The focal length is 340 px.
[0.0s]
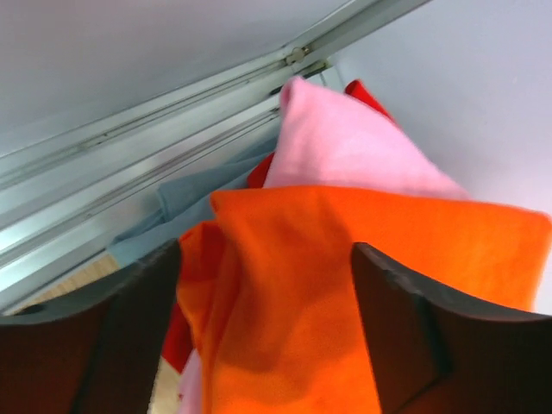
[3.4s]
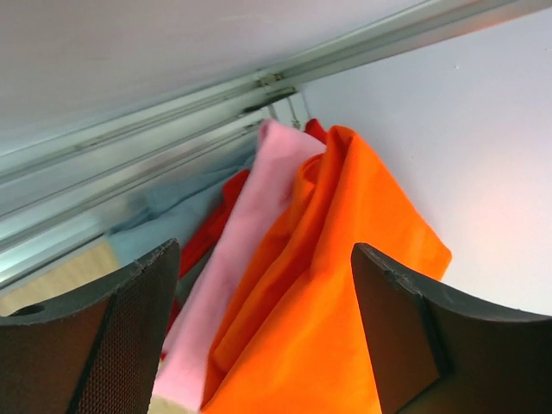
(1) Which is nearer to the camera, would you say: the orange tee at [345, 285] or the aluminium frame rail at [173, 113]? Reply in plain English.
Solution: It's the orange tee.
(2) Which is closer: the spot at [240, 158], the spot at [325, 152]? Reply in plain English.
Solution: I'd say the spot at [325, 152].
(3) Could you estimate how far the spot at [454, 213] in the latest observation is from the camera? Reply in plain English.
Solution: 336mm or so.
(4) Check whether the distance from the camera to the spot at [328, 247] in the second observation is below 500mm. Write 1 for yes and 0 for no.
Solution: 1
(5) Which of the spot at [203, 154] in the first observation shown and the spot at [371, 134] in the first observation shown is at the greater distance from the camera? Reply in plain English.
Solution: The spot at [203, 154] in the first observation shown is the more distant one.
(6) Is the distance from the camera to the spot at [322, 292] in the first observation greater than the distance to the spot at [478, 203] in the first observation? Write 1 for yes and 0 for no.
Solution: 0
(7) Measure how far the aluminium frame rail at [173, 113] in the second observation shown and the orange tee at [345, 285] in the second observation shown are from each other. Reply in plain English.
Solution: It comes to 241mm.
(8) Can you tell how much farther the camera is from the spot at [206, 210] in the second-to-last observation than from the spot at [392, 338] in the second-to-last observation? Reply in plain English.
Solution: The spot at [206, 210] in the second-to-last observation sits 112mm further back.
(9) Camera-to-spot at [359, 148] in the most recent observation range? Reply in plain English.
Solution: 204mm or so.
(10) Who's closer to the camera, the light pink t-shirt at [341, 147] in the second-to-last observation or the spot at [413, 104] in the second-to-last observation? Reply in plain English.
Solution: Should be the light pink t-shirt at [341, 147] in the second-to-last observation.
